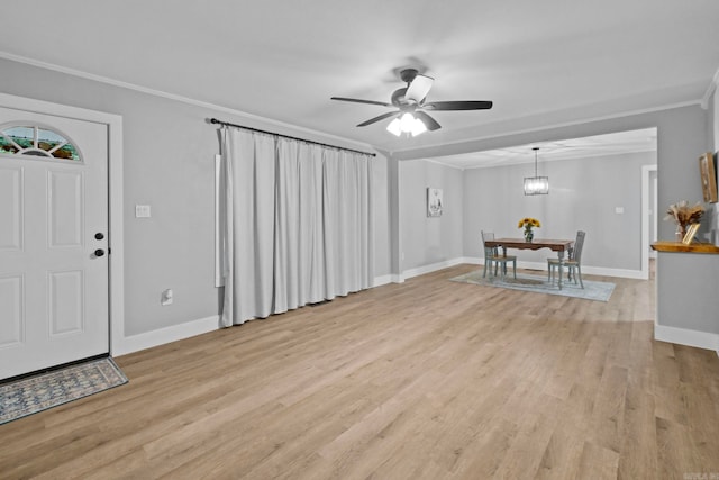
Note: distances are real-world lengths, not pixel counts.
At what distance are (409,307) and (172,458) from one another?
3400 mm

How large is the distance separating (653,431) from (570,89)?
2.97 meters

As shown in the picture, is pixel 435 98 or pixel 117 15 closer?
pixel 117 15

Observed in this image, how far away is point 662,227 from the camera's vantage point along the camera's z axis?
3.81m

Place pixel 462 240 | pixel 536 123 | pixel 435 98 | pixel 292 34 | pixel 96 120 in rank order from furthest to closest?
pixel 462 240, pixel 536 123, pixel 435 98, pixel 96 120, pixel 292 34

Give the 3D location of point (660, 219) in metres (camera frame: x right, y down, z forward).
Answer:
(3.24, -0.22, 3.81)

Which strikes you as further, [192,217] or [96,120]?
[192,217]

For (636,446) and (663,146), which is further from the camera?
(663,146)

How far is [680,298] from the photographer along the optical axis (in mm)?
3443

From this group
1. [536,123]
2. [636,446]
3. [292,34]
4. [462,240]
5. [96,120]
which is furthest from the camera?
[462,240]

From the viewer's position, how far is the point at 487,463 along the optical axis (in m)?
1.77

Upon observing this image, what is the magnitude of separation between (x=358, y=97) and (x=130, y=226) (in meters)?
2.55

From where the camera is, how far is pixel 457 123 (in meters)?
4.63

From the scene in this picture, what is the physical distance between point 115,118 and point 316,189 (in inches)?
96.0

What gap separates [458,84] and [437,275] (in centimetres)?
451

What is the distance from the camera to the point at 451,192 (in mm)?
8570

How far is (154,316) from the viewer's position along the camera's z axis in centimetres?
348

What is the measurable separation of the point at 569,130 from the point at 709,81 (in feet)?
4.50

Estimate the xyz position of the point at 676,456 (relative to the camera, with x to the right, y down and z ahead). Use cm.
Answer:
(161, 110, 180)

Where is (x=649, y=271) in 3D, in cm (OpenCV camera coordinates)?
(597, 65, 729)

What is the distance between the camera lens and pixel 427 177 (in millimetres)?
7695

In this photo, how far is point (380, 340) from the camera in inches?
140

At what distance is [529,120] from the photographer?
4.46m
